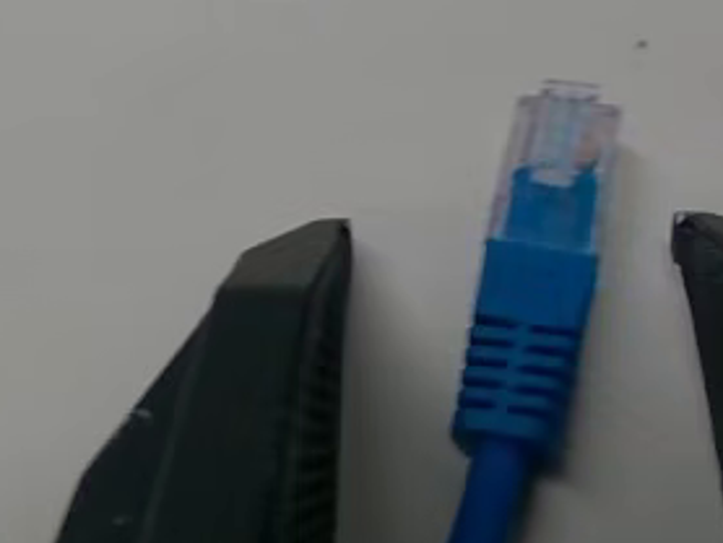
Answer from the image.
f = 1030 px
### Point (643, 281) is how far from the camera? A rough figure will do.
10 centimetres, roughly.

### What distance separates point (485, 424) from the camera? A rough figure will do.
9 centimetres, roughly.

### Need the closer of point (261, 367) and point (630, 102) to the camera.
It's point (261, 367).

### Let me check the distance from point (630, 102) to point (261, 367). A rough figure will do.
Close to 6 centimetres.

